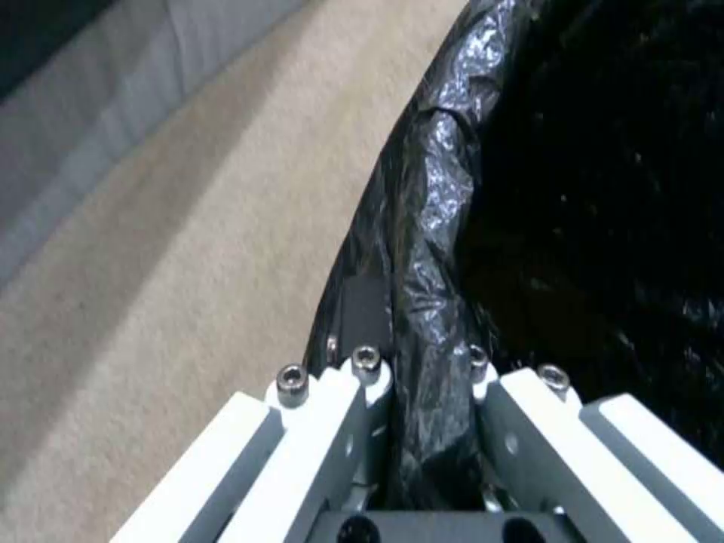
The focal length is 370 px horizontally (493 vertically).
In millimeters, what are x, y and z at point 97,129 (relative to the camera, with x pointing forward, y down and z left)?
(475, -139, 343)

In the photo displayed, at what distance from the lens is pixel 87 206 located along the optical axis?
1.610 ft

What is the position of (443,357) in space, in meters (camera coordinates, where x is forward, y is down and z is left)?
(0.088, 0.015, -0.020)

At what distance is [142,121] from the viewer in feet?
1.743

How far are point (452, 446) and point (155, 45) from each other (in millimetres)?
576

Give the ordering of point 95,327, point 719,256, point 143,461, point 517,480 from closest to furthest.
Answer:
point 517,480 < point 719,256 < point 143,461 < point 95,327

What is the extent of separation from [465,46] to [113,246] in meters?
0.498

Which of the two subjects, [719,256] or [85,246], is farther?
[85,246]

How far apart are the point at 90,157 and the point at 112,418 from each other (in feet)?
0.872

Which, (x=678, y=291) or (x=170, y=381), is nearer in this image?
(x=678, y=291)

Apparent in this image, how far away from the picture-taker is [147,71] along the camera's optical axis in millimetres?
504

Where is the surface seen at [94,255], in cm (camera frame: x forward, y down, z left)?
(46.3, -1.5, 33.8)

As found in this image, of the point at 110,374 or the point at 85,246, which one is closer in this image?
the point at 110,374

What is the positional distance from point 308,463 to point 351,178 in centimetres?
51.0

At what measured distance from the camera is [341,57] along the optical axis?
26.89 inches

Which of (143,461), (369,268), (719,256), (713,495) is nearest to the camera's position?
(713,495)

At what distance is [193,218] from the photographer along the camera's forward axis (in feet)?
1.646

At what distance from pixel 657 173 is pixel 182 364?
0.441 metres

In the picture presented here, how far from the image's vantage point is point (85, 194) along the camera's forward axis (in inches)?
19.44

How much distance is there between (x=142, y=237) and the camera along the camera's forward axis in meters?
0.481

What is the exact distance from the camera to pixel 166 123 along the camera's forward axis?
1.861ft

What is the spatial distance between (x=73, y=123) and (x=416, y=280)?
52.3 centimetres

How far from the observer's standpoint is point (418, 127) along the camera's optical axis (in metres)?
0.115
